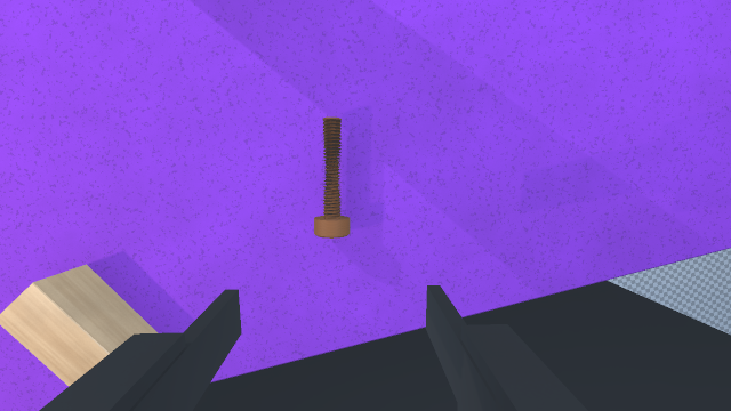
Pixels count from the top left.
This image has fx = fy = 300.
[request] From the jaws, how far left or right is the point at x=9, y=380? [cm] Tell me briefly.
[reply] 31.7 centimetres left, roughly.
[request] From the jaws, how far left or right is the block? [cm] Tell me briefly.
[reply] 20.8 centimetres left, roughly.
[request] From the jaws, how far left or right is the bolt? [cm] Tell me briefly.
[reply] 0.8 centimetres left, roughly.
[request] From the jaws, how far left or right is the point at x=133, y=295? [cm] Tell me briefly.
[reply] 19.4 centimetres left, roughly.
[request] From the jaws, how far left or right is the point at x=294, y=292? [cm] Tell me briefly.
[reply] 4.6 centimetres left, roughly.
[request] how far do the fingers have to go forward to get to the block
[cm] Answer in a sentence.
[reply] It's 8.1 centimetres.
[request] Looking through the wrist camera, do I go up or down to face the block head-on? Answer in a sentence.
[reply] Move down in the image.
